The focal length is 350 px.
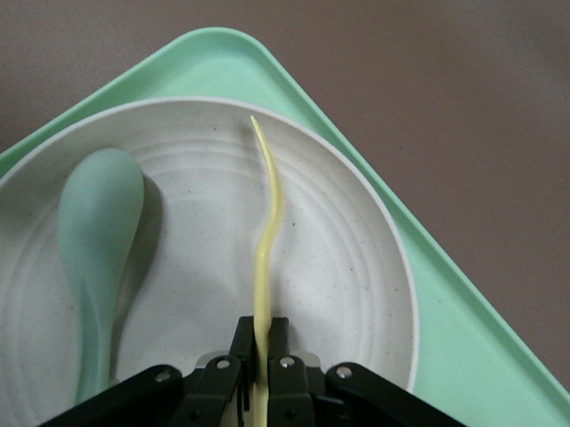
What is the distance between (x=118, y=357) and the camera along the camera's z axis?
16.0 cm

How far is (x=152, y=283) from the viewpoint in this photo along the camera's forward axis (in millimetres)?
167

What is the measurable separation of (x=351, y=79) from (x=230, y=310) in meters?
0.145

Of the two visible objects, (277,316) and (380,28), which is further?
(380,28)

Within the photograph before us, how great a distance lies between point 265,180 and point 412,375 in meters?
0.112

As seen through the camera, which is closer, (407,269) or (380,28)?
(407,269)

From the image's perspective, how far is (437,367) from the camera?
170mm

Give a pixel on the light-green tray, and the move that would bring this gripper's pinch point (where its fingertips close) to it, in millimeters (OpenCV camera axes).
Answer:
[463, 311], offset (102, -10, 12)

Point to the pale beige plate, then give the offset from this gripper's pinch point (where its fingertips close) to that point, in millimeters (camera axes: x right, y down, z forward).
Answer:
[356, 268], offset (45, -34, 4)

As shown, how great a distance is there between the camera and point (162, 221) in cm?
17.2

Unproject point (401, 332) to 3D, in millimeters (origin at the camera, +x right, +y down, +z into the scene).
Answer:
(51, 53, 154)

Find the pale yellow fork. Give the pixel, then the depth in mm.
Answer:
(268, 241), 172 mm

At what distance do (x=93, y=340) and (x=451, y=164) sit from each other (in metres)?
0.204

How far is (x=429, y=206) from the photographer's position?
18.8 centimetres

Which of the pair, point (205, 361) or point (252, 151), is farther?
point (252, 151)

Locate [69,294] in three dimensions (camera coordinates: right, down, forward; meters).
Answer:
(-0.101, 0.037, 0.159)

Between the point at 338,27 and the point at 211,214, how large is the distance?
137mm

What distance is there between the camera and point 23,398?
15.2 cm

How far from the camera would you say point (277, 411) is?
3.50 inches

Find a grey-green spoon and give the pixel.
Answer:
(99, 231)

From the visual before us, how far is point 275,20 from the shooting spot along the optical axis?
20.6 centimetres
